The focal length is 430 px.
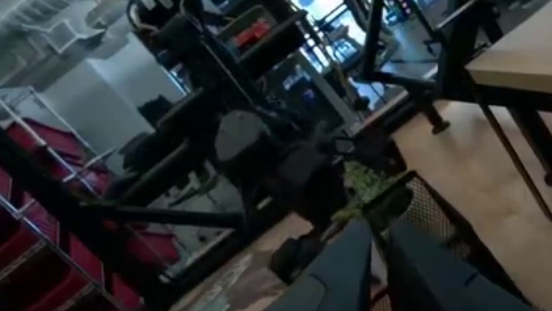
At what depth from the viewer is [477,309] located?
2.25 inches

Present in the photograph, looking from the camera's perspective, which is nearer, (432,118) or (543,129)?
(543,129)

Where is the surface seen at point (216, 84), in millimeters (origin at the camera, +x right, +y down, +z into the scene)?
(-73, -91, 566)

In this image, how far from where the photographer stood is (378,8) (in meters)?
0.580

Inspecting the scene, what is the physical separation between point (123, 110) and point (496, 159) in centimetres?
421.0

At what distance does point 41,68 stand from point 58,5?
589 millimetres

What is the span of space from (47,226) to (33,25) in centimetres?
218.0

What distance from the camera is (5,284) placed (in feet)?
9.248

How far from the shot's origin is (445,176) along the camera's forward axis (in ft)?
1.641

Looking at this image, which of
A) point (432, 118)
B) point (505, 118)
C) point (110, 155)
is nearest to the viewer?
point (505, 118)

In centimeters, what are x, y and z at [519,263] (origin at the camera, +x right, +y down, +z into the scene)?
(19.1, 8.5, 30.7)

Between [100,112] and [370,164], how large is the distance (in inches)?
164.87

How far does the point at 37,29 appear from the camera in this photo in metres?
4.128

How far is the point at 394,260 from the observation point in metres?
0.085

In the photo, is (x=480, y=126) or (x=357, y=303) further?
(x=480, y=126)

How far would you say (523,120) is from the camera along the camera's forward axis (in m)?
0.331

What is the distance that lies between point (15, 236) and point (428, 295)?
10.291ft

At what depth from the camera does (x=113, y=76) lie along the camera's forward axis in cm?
436.5

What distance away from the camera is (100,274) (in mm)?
2873

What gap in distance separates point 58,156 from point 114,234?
261.1cm

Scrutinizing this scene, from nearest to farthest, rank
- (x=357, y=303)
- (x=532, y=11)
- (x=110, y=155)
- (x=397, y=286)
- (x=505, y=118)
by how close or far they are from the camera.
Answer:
1. (x=357, y=303)
2. (x=397, y=286)
3. (x=532, y=11)
4. (x=505, y=118)
5. (x=110, y=155)

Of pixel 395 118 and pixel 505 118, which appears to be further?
pixel 395 118

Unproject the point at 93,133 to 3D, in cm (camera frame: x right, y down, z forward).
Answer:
(-165.2, -20.3, 418.7)
